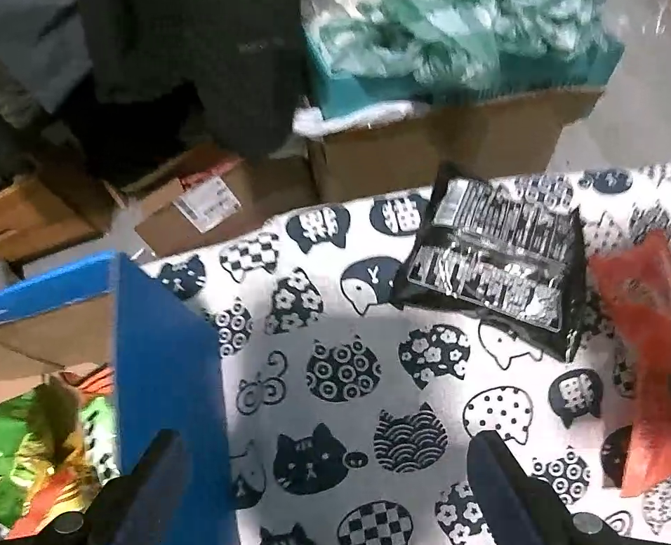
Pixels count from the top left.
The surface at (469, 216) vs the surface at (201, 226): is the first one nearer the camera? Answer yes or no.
yes
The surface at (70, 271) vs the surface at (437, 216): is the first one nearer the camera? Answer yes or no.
yes
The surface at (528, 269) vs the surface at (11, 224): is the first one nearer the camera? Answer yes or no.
yes
